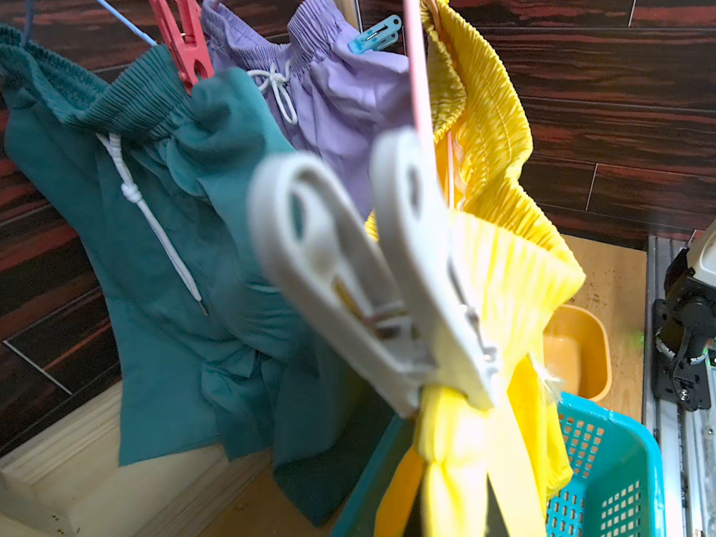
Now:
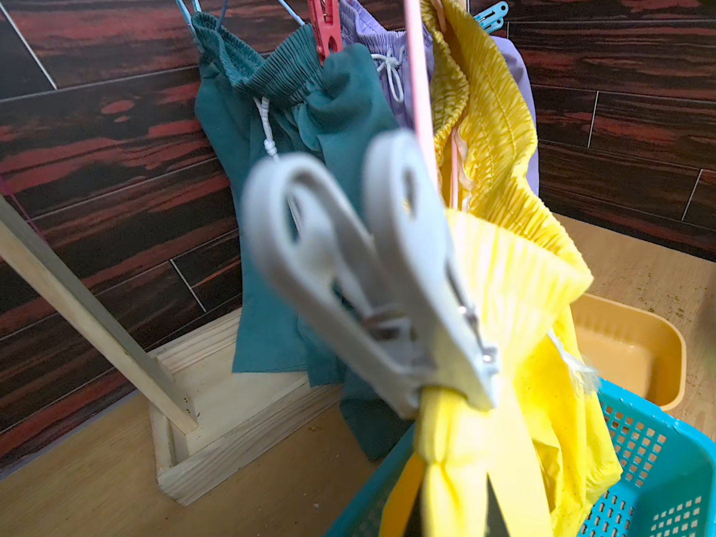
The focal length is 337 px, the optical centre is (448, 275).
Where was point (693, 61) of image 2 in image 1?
[578, 66]
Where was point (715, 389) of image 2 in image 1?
[633, 365]
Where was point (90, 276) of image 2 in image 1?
out of view
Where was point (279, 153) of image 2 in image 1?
[146, 199]
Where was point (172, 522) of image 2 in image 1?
out of view
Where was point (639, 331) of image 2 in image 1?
[565, 323]
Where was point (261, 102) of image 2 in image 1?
[109, 139]
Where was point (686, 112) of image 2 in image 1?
[577, 113]
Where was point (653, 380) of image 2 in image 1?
[584, 369]
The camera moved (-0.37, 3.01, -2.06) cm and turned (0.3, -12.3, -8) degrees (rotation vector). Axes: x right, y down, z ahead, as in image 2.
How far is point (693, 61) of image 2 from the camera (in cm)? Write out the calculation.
Match in image 1: (578, 66)
Lens distortion: small, but non-square pixels can throw off triangulation
Estimated depth ≈ 57.9 cm
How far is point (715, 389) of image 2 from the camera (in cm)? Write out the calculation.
Match in image 1: (633, 365)
Lens distortion: small, but non-square pixels can throw off triangulation
Estimated depth ≈ 47.1 cm
